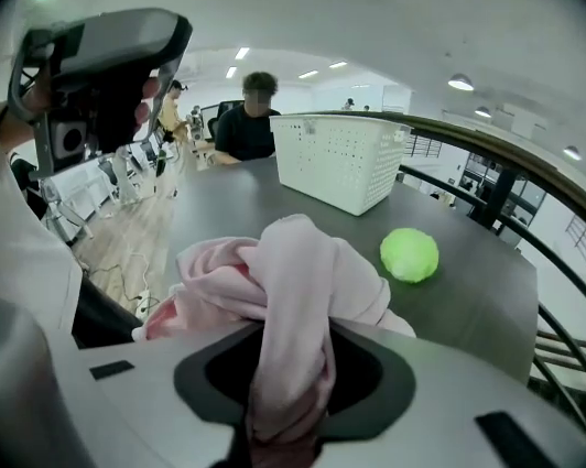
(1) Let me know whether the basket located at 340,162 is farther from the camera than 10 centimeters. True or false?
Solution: true
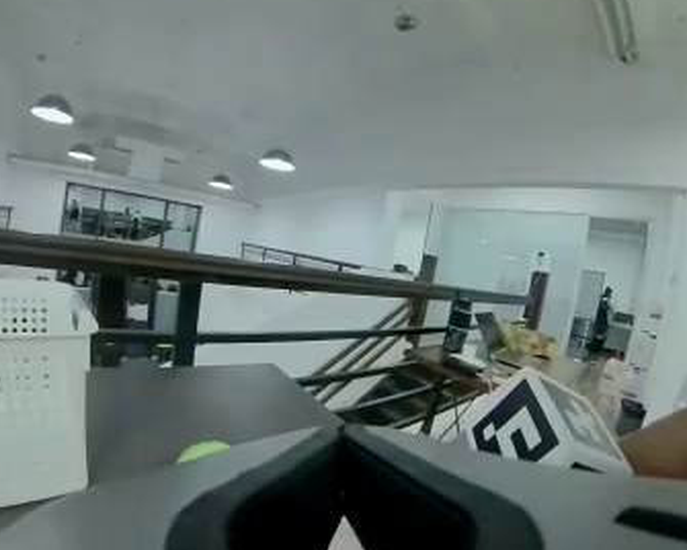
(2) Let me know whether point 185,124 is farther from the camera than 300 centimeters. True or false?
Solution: true
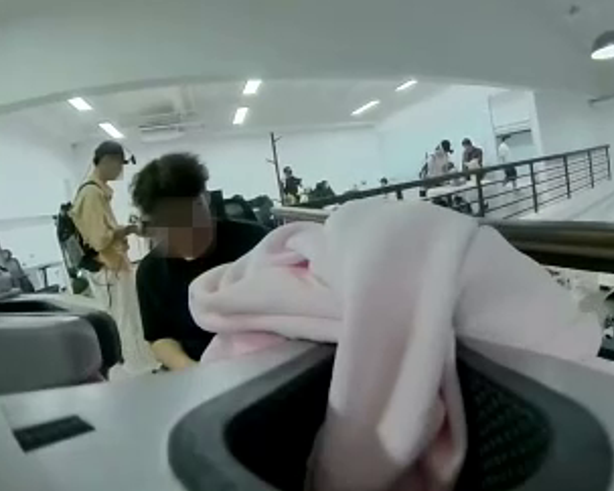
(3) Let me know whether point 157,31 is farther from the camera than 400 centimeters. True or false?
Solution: false
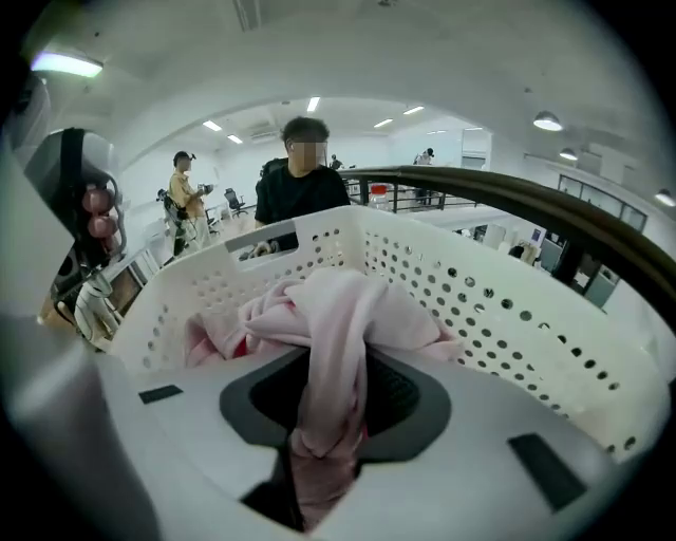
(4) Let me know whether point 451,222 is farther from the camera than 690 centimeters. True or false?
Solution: false
